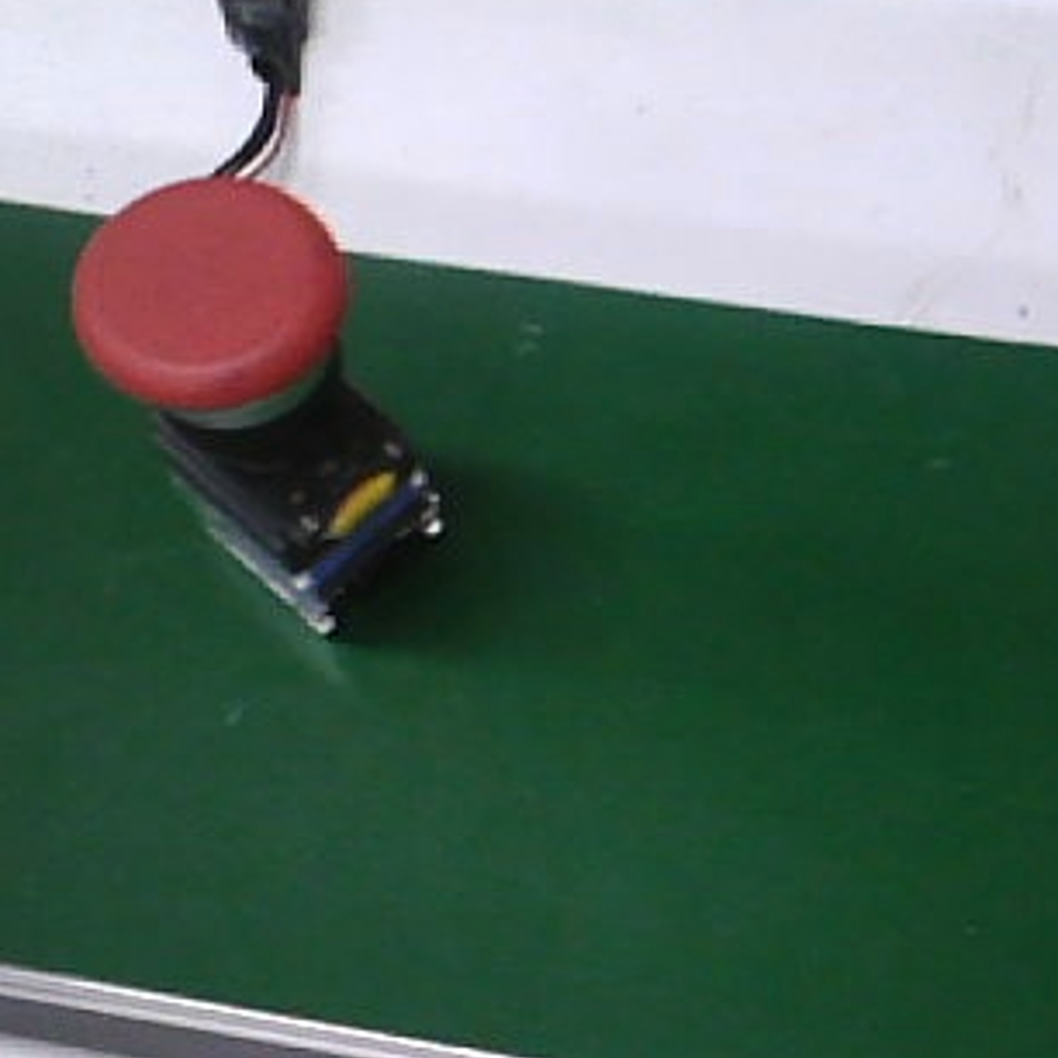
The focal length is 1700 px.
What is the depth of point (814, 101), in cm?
42.5
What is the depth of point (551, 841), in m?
0.282
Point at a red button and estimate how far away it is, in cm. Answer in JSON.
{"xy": [216, 281], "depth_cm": 22.4}
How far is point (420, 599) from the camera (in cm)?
30.0
